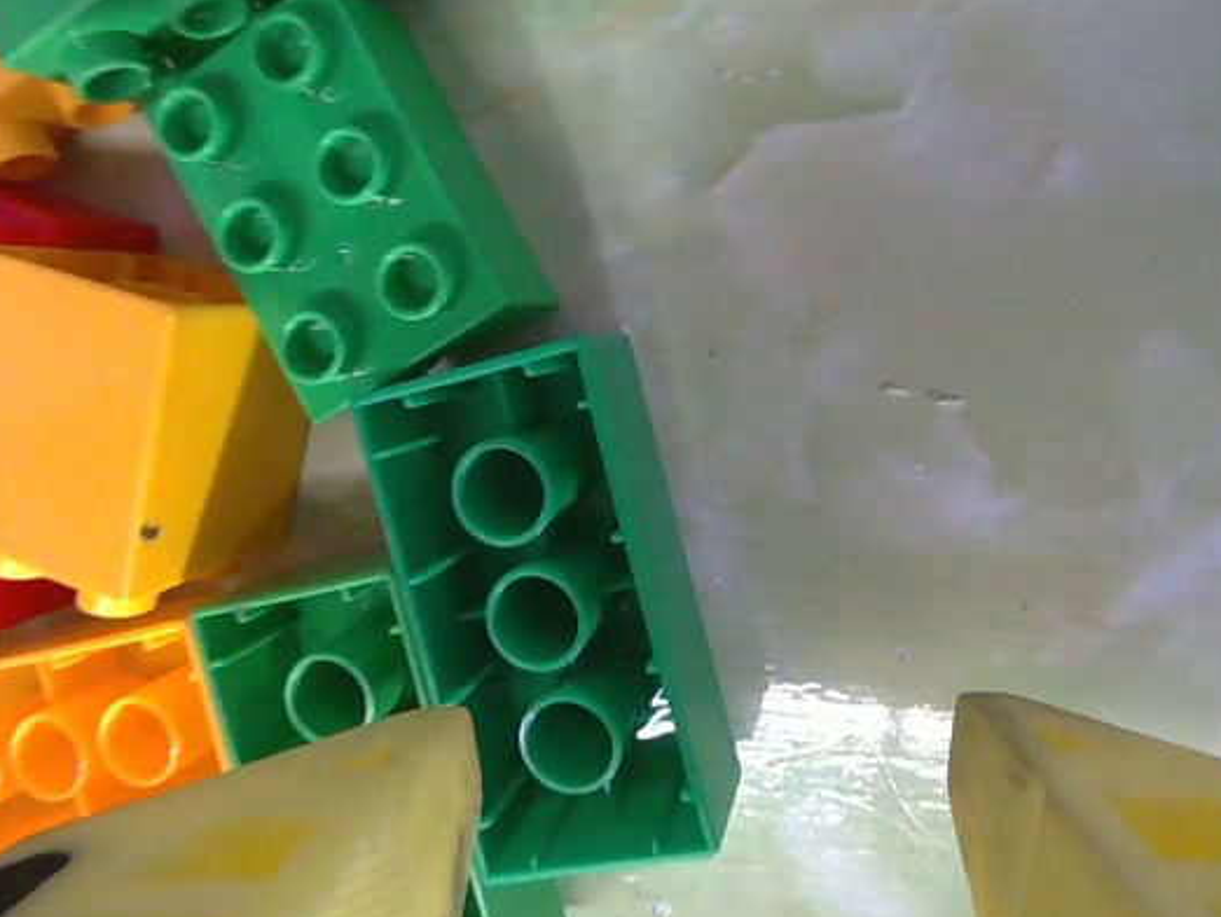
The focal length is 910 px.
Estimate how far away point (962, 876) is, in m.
0.126
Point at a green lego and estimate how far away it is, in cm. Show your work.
Location: (375, 251)
Edges: (250, 30), (434, 358)
Span in pixels = √((434 - 250)² + (358 - 30)²) = 376 px
Real span ≈ 4.6 cm
Depth = focal length × real span / span in pixels = 910 × 4.6 / 376 = 11.1 cm
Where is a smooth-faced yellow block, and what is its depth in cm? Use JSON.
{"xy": [125, 426], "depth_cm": 10.9}
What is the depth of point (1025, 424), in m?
0.118
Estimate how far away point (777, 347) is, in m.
0.124
